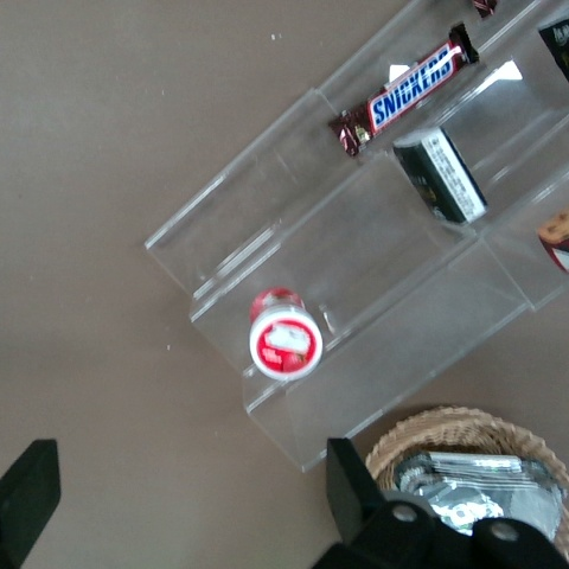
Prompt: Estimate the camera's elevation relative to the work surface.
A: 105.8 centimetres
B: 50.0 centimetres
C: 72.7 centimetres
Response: B

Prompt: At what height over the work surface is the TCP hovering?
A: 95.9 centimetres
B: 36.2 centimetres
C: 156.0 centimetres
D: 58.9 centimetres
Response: B

